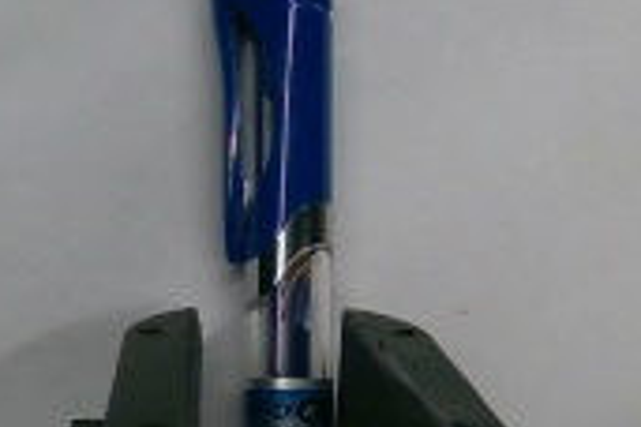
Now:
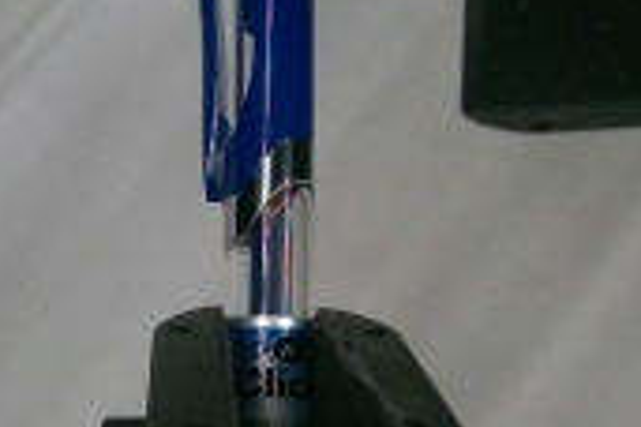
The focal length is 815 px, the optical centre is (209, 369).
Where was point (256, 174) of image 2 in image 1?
moved
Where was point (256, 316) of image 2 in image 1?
moved
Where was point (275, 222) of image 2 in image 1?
moved
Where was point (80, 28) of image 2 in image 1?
out of view
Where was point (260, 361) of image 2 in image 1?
moved
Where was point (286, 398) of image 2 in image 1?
moved
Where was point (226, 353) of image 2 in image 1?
on the gripper
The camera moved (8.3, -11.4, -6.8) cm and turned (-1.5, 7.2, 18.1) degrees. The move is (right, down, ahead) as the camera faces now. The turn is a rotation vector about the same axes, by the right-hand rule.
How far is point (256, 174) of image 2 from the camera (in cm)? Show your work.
Match in image 1: it moved, so can't triangulate
Depth ≈ 9.8 cm
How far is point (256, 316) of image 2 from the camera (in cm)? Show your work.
Match in image 1: it moved, so can't triangulate
Depth ≈ 10.3 cm
